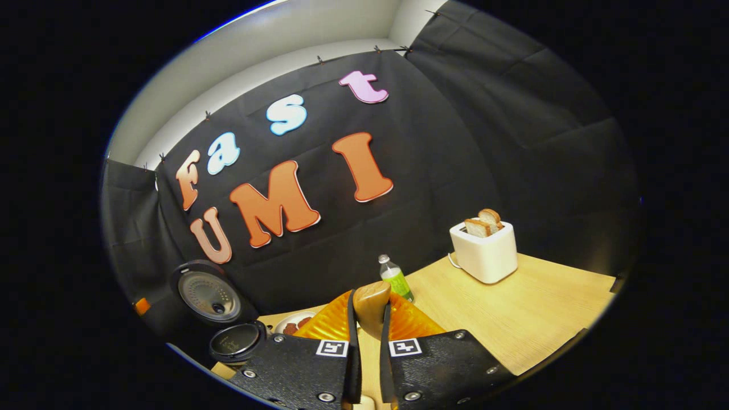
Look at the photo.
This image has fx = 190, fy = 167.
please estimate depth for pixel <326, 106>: ~68.9 centimeters
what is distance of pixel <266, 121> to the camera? ~67.7 centimeters
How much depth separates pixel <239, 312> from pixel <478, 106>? ~23.9 centimeters
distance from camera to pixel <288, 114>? ~68.2 centimeters
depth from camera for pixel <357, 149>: ~70.2 centimeters
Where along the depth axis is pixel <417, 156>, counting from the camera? ~71.6 centimeters
